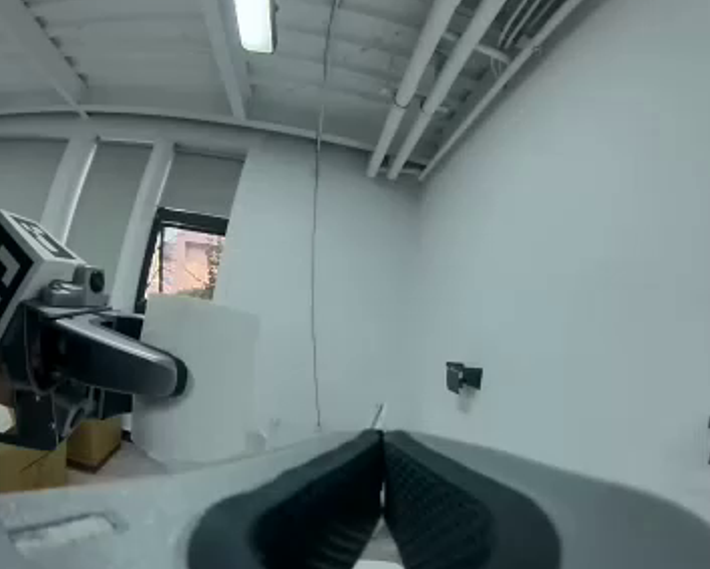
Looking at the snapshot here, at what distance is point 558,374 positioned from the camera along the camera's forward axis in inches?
34.74

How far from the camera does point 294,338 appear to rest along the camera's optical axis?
7.735ft

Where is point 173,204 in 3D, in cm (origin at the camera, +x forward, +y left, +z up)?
(260.8, 171.4, 75.2)

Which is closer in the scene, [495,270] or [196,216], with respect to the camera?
[495,270]

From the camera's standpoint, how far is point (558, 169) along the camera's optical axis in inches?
39.82

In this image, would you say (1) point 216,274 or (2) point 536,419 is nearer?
(2) point 536,419

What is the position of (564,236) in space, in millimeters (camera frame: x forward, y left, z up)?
(956, -759, 176)

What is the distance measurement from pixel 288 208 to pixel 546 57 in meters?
2.10

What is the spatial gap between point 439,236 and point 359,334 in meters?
1.00

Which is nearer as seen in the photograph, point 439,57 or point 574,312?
point 574,312

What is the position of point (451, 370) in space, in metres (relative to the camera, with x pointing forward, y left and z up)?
(1.433, -0.477, -0.433)

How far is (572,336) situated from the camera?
854 mm

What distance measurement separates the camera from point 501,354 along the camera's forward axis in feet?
3.98

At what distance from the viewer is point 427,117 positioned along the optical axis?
1777 mm

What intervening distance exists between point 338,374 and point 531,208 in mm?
1819

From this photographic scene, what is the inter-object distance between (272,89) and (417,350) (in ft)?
7.94

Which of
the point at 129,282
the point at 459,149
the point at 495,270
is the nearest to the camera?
the point at 495,270

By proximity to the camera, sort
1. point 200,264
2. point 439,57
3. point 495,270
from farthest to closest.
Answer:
point 200,264, point 439,57, point 495,270

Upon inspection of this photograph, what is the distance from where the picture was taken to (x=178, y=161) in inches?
104.51

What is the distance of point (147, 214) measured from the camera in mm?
2449

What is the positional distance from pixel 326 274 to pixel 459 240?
1121 millimetres

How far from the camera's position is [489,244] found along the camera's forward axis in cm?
146.0

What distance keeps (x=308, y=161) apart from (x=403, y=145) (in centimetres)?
92.0
